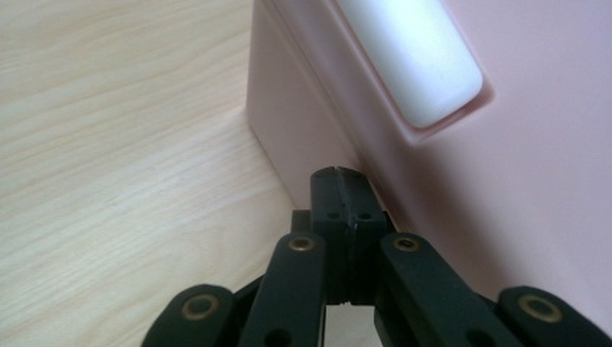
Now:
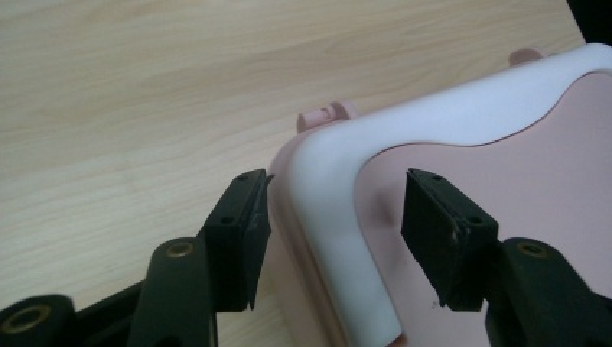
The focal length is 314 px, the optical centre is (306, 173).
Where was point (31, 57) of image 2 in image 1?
out of view
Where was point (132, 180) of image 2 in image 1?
[118, 101]
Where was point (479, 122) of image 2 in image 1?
out of view
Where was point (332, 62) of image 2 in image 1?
out of view
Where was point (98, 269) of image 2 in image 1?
[98, 205]
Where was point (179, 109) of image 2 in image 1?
[158, 18]
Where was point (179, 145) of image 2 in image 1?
[166, 57]
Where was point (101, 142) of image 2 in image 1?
[74, 64]
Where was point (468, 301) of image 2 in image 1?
on the gripper
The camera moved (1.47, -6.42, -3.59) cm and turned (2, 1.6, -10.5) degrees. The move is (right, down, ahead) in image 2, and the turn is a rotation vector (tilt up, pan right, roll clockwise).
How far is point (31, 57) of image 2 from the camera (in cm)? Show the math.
In image 1: out of view, so can't triangulate
Depth ≈ 22.5 cm
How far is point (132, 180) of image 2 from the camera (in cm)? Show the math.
In image 1: (118, 101)
Lens distortion: small
Without the rotation = (118, 101) rotated by (-2, -1.6, 10.5) degrees = (123, 77)
Shift in y = 77 − 180 = -103 px
Pixels from centre = 77 − 173 = -96 px
Depth = (focal length × move down − pixels from centre × move ahead) / shift = (314 × (-6.42) − (-96) × (-3.59)) / (-103) = (-2015.88 − 344.64) / (-103) = -2360.52 / (-103) = 22.9 cm
